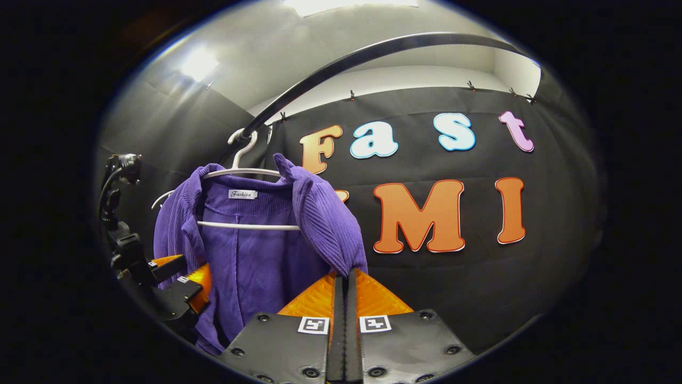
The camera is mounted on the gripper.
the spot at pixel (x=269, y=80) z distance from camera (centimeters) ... 165.7
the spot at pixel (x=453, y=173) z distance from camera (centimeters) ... 60.8
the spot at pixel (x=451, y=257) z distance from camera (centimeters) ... 52.7
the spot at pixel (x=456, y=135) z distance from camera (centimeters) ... 63.2
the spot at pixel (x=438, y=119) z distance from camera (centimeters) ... 69.2
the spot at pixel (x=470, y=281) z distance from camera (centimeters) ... 45.2
